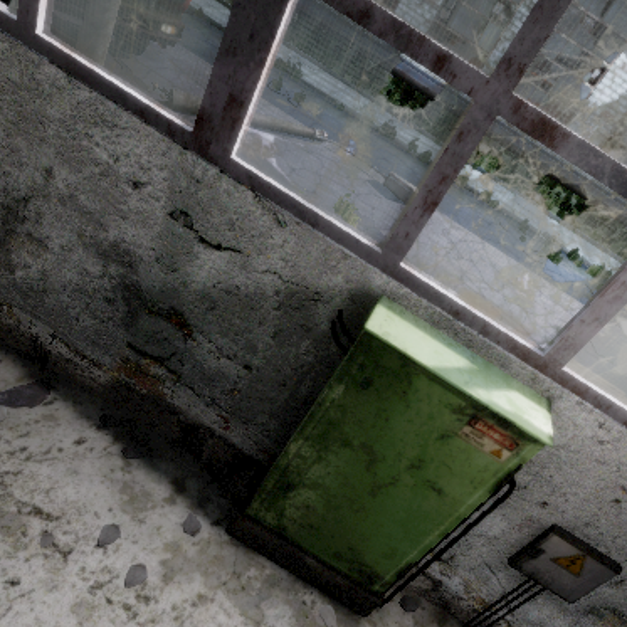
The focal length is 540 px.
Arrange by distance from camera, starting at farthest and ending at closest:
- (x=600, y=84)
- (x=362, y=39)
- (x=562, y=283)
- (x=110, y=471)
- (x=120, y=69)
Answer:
1. (x=600, y=84)
2. (x=362, y=39)
3. (x=562, y=283)
4. (x=120, y=69)
5. (x=110, y=471)

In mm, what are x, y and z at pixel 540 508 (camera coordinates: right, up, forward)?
(1767, -1517, 3963)

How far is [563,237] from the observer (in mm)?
17744

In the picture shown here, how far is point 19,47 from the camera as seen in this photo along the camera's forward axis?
377cm

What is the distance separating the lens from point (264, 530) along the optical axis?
438cm

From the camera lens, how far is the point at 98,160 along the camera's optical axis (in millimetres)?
3947

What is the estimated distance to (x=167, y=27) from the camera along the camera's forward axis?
35.0ft

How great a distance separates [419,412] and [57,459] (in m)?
3.01

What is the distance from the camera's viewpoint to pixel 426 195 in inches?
130

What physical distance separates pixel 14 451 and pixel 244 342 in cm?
203

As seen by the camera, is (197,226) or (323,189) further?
(323,189)

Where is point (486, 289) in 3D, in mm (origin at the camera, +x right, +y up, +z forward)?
(3767, 478, 11388)

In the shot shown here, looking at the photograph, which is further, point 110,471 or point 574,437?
point 110,471

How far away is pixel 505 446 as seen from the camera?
129 inches

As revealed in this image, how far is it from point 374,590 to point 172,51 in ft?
43.7

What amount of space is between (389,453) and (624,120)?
139ft

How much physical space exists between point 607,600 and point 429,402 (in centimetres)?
261

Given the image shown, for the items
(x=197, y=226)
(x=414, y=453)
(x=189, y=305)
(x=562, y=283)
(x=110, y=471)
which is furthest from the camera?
(x=562, y=283)

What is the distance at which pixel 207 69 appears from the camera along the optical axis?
13878mm

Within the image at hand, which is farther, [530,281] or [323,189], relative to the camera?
[530,281]

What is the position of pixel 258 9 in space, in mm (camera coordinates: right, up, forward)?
(-297, 1708, 3183)

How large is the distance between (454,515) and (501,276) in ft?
31.7

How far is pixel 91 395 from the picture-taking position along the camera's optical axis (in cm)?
508
